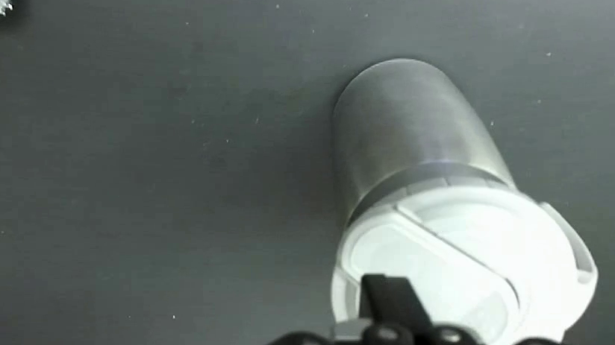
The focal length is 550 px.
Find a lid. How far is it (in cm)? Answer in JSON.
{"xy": [490, 255], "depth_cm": 18.7}
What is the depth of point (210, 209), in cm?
46.3
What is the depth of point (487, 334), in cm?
19.7
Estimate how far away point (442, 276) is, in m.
0.189
